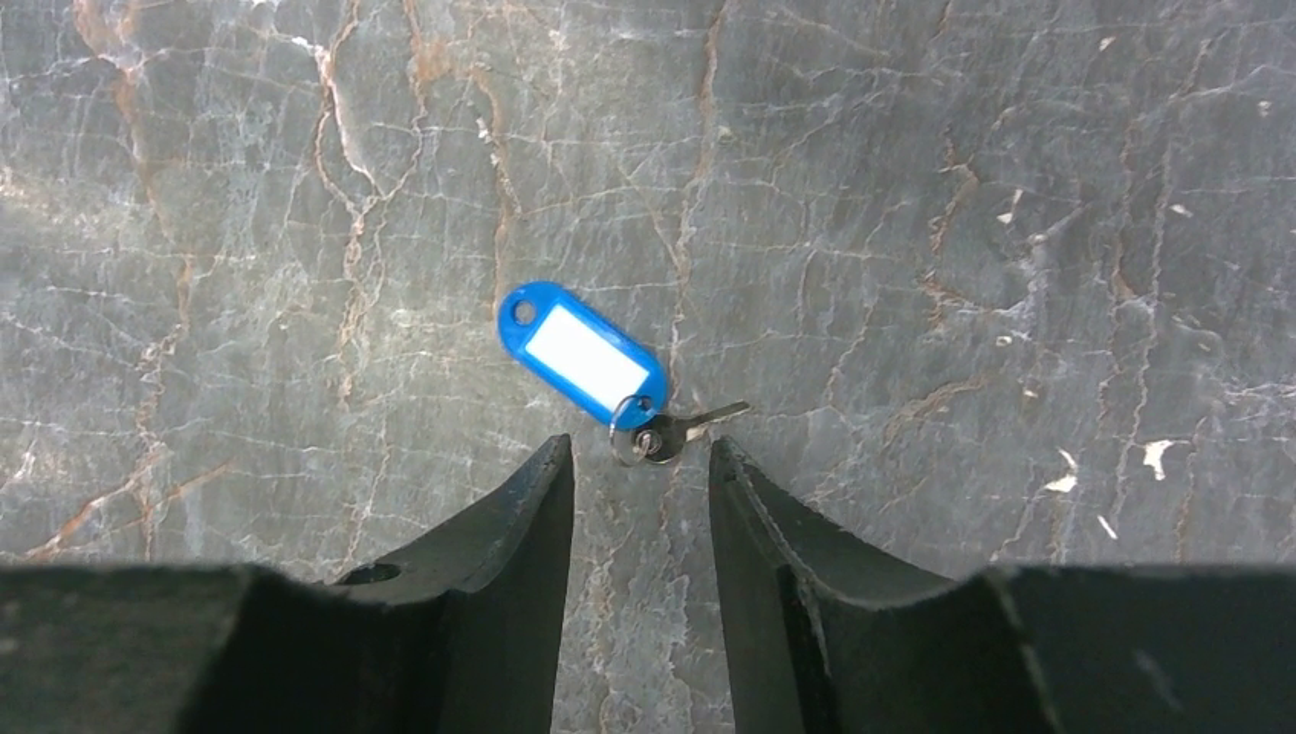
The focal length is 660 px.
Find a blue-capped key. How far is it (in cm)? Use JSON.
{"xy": [555, 335], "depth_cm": 17.0}
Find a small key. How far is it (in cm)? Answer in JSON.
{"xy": [668, 431], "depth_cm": 17.5}
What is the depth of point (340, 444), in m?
0.179
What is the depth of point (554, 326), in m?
0.170
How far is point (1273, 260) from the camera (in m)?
0.166
